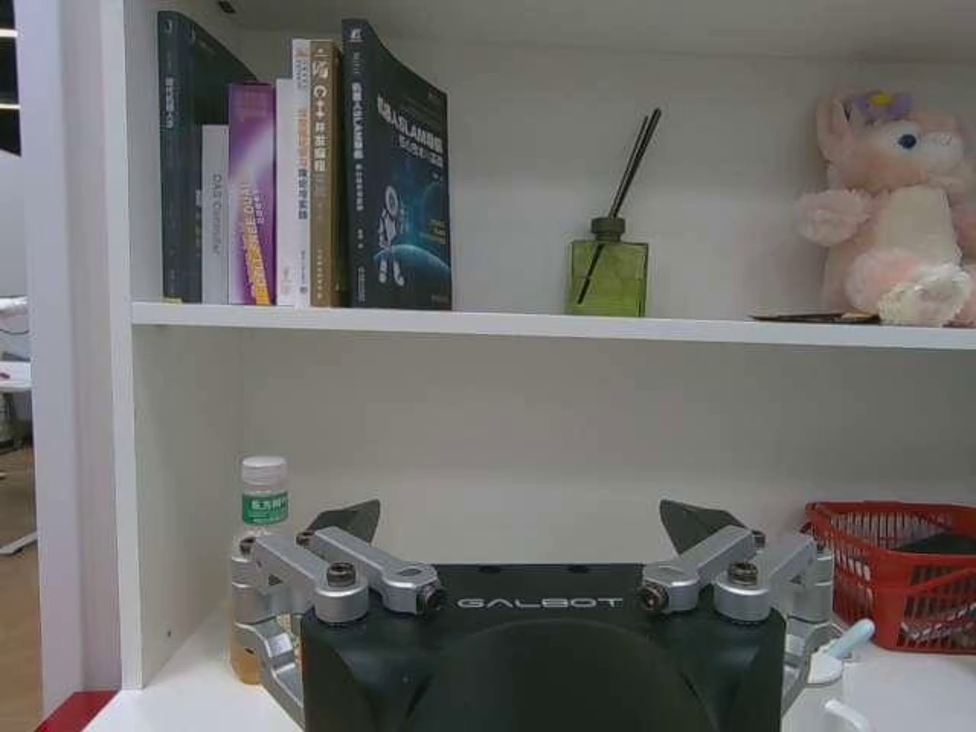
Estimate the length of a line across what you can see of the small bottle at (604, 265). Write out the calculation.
Real size ≈ 9.0 cm
Opposite edges: (571, 264), (647, 268)
Size in pixels = √((647 − 571)² + (268 − 264)²) = 76 px
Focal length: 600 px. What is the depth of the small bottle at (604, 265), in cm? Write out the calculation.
Distance = focal length × real size ÷ size in pixels = 600 × 9.0 ÷ 76 = 71.1 cm
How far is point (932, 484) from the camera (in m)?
0.79
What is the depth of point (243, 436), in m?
0.75
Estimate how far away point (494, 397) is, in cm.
75.6
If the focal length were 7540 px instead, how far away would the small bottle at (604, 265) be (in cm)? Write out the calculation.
Distance = focal length × real size ÷ size in pixels = 7540 × 9.0 ÷ 76 = 892.9 cm
